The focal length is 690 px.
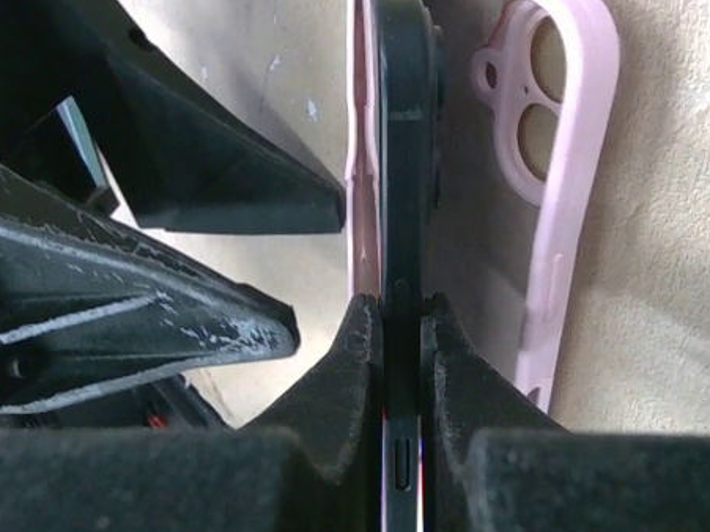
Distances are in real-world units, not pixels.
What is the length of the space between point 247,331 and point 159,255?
0.028 metres

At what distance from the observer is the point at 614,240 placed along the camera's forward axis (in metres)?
0.140

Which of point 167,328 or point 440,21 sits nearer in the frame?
point 440,21

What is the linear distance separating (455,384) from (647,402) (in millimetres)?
79

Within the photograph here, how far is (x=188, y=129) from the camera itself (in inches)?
8.04

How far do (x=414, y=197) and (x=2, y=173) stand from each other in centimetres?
9.8

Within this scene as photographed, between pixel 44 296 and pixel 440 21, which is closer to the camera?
pixel 440 21

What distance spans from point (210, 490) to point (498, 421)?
0.052 meters

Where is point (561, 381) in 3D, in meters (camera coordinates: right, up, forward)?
(0.052, -0.029, 0.170)

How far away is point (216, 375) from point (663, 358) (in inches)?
11.87

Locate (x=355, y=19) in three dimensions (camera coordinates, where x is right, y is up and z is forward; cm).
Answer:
(0.0, 6.1, 16.6)

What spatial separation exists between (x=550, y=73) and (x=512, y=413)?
0.076 meters

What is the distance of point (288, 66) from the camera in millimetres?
214

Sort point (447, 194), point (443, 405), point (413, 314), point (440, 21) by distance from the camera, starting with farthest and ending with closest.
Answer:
point (447, 194), point (440, 21), point (413, 314), point (443, 405)

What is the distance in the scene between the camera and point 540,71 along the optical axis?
133 millimetres

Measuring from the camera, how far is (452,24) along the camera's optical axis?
14.8 cm

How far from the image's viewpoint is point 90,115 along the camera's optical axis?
0.210 m

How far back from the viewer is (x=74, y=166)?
0.230 meters

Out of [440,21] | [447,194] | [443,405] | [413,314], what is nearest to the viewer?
[443,405]

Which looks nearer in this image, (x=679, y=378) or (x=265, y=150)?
(x=679, y=378)

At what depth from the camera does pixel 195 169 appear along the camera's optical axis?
0.212 metres

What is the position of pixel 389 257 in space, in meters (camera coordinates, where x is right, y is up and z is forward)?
(0.006, 0.002, 0.119)

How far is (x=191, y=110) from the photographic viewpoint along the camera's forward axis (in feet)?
0.656
